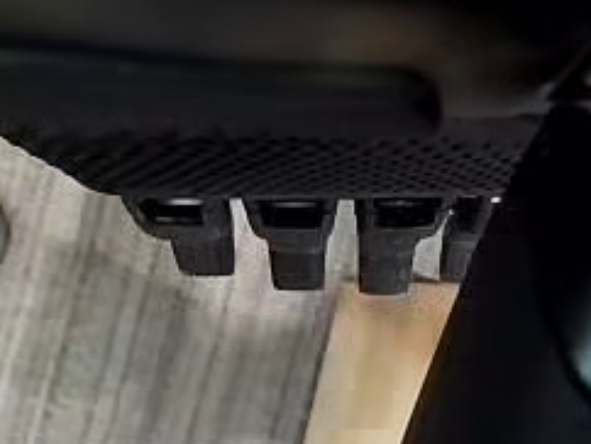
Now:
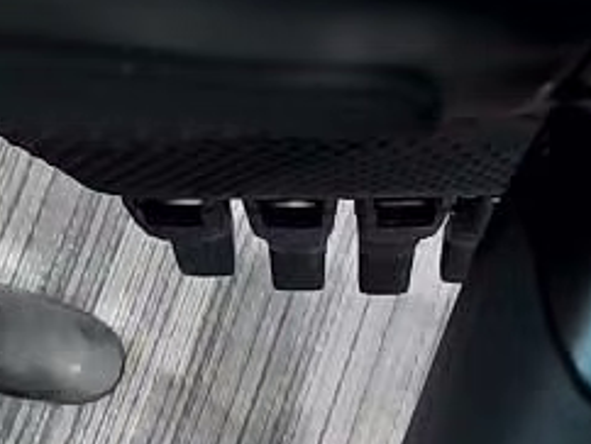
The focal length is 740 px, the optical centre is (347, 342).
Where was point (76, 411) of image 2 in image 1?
out of view
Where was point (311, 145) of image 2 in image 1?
on the gripper
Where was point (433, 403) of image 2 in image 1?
on the gripper
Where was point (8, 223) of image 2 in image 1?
out of view
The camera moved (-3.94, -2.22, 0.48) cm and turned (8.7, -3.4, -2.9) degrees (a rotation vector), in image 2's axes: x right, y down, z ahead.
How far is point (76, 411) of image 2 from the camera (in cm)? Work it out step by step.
Same point in image 1: out of view, so can't triangulate
Estimated depth: about 52.4 cm
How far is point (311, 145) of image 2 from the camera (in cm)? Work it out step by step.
Same point in image 1: it moves with the camera, so can't triangulate
Estimated depth: about 9.5 cm
